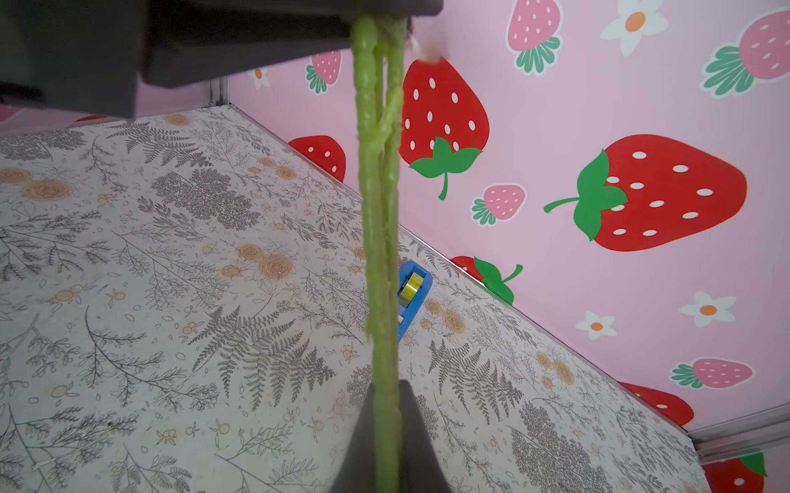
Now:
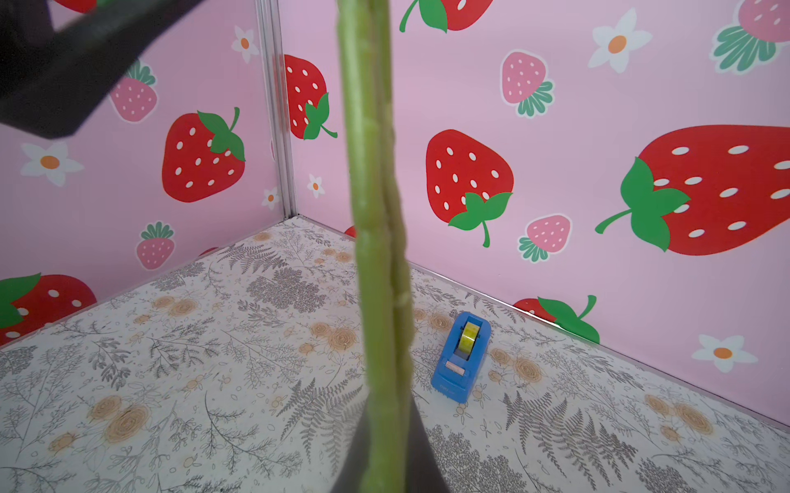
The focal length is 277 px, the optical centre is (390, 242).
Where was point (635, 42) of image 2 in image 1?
[651, 27]
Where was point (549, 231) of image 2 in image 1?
[504, 199]
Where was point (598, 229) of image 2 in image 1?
[546, 208]
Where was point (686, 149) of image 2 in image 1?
[644, 155]
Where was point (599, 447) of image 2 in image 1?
[497, 391]
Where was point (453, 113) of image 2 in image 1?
[450, 39]
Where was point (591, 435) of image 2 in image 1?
[494, 381]
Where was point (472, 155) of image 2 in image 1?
[454, 96]
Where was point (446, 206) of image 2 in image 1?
[412, 145]
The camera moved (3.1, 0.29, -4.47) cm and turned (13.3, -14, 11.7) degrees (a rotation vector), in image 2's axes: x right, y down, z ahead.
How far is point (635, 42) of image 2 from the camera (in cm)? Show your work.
In image 1: (651, 27)
Lens distortion: small, but non-square pixels can throw off triangulation
Estimated depth ≈ 35.1 cm
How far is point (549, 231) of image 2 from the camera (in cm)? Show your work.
In image 1: (504, 199)
Lens distortion: small
Without the rotation = (504, 199) rotated by (-13.3, 14, -11.7) degrees = (584, 230)
Parallax in x = 584 − 549 = 35 px
Pixels from centre = 584 − 390 = 194 px
Depth = (focal length × move right − pixels from centre × move ahead) / parallax = (277 × 3.1 − 194 × (-4.47)) / 35 = (858.7 − (-867.18)) / 35 = 1725.88 / 35 = 49.3 cm
